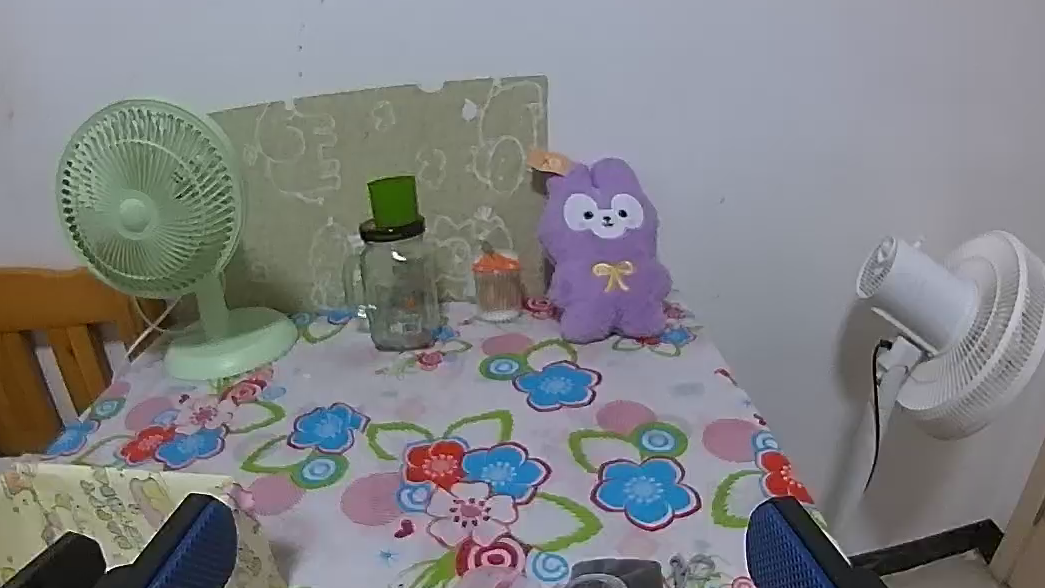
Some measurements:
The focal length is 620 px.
In Hebrew reading order, which of the green lid or the white floor fan would be read first?
the white floor fan
Which way does the white floor fan slide in the picture if it's pulled toward the purple plush rabbit, left or right?
left
If a robot asked for the item further left, in the camera's view, chose wrongly, which did it take, the purple plush rabbit or the green lid?
the purple plush rabbit
